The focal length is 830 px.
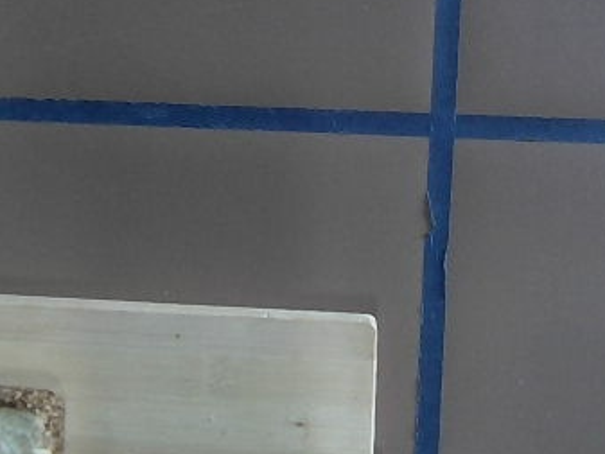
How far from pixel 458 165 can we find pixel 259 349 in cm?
11.2

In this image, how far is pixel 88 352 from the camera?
0.353 meters

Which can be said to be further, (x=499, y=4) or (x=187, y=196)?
(x=187, y=196)

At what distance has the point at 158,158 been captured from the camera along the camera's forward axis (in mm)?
355

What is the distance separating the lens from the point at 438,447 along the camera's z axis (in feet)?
1.163

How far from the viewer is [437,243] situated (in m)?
0.346

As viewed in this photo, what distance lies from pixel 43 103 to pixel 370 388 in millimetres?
183

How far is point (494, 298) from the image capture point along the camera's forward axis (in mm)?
346

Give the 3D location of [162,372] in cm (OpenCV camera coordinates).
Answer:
(-5.7, 6.0, 35.1)

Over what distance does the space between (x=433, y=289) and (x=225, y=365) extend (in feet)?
0.300

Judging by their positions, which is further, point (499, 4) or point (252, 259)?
point (252, 259)

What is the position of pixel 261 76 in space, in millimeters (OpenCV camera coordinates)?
(-17, -63, 347)

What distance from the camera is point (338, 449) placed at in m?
0.346

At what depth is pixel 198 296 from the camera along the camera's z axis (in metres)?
0.359

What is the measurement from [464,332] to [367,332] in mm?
42

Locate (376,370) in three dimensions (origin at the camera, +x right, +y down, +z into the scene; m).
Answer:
(0.030, 0.058, 0.342)

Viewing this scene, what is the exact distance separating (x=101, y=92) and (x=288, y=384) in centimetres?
14.6

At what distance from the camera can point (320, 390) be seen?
0.345 meters

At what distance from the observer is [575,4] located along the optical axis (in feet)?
1.083

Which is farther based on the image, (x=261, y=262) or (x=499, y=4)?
(x=261, y=262)

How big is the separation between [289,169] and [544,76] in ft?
0.370
